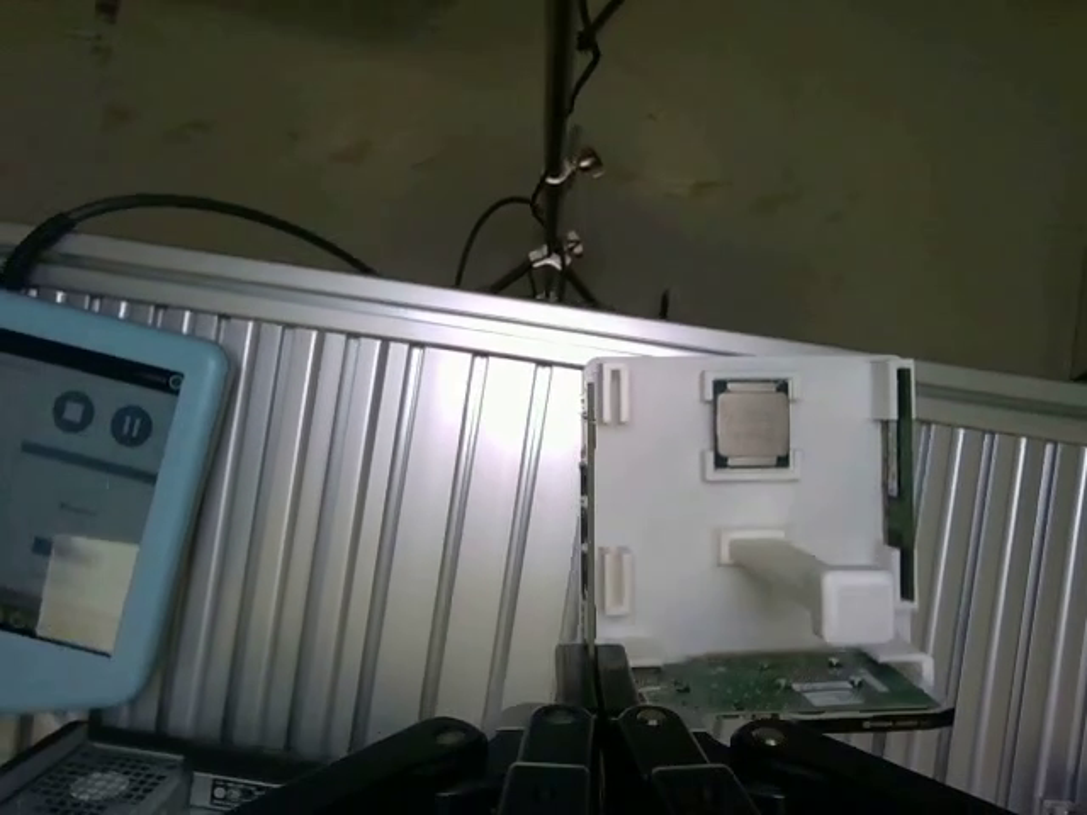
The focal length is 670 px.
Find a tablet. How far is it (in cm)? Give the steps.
Pixel: (111, 403)
Endpoints: (114, 320), (114, 703)
Apparent size = 703 - 320 = 383 px
Physical size ~ 21.4 cm
Depth = focal length * physical size / apparent size = 670 * 21.4 / 383 = 37.4 cm
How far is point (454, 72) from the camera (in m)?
1.29
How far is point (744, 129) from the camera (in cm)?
130.6
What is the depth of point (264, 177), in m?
1.27
